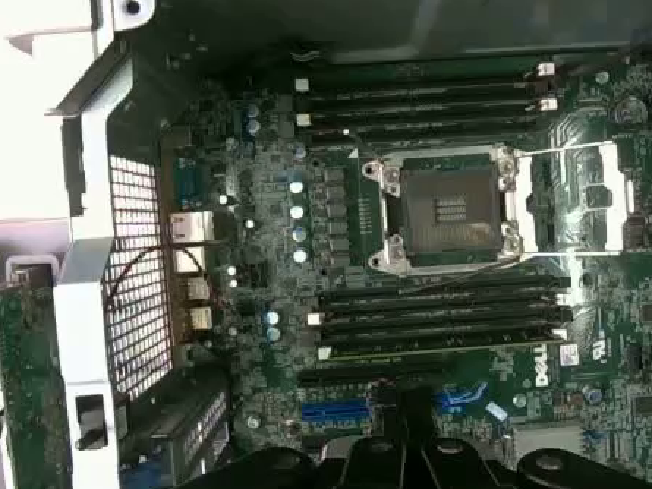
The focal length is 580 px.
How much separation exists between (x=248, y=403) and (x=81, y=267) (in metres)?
0.176

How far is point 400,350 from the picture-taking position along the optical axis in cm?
34.9

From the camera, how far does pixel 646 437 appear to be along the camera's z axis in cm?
34.5

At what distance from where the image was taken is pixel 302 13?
26.4cm

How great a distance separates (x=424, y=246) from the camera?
0.347 meters

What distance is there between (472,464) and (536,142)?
277 millimetres

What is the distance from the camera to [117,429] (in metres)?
0.214

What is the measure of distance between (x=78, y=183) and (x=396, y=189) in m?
0.184

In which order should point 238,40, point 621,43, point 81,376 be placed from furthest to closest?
point 621,43 → point 238,40 → point 81,376

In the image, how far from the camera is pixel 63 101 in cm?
21.2

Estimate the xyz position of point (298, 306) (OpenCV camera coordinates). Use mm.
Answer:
(-16, 38, 355)

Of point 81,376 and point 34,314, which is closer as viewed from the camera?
point 81,376

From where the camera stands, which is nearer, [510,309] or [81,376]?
[81,376]

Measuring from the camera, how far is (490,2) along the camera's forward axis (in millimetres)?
256

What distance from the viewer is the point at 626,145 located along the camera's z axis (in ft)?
1.112

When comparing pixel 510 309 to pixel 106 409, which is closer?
pixel 106 409

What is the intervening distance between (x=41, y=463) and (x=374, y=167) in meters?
0.249

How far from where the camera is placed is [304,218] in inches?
13.85

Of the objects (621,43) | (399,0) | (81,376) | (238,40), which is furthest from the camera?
(621,43)

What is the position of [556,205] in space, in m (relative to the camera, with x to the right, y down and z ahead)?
(0.140, -0.024, 0.342)

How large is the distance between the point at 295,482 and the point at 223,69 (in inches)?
11.10

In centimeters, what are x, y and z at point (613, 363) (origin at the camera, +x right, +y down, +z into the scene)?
(17.8, 7.4, 34.4)

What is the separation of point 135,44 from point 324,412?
229mm
